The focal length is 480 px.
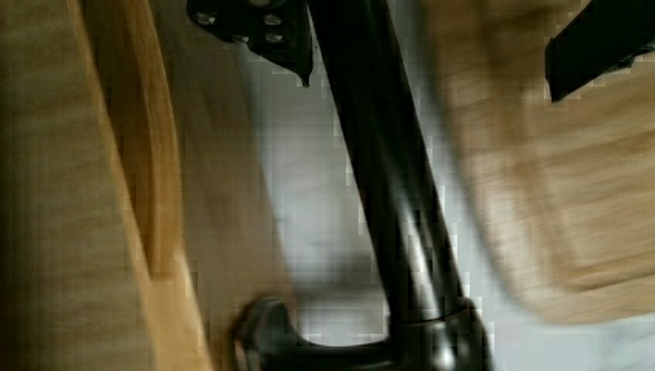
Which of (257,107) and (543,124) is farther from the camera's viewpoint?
(257,107)

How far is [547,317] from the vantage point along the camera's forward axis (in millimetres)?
200

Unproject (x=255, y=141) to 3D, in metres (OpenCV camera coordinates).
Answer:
(-0.036, -0.018, 0.219)

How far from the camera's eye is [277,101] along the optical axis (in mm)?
224

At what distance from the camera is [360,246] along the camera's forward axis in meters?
0.22

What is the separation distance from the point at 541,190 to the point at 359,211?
0.08m

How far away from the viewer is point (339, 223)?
0.22 meters

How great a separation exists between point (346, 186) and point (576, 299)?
0.11m

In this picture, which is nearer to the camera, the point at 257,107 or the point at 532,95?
the point at 532,95

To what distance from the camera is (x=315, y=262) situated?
22.3cm

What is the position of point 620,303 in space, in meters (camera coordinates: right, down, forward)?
(0.118, 0.051, 0.197)

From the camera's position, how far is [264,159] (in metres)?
0.23

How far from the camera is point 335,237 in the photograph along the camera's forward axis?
8.73 inches

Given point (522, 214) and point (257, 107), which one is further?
point (257, 107)

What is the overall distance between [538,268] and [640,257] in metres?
0.04

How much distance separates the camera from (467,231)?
8.49 inches

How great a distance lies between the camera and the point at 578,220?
19.8 cm

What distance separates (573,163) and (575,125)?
15 mm

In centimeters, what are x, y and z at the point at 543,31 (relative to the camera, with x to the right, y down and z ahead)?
(8.6, -6.1, 19.7)

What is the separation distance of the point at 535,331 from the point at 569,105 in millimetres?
100

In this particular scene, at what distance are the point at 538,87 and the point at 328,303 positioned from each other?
0.433 ft
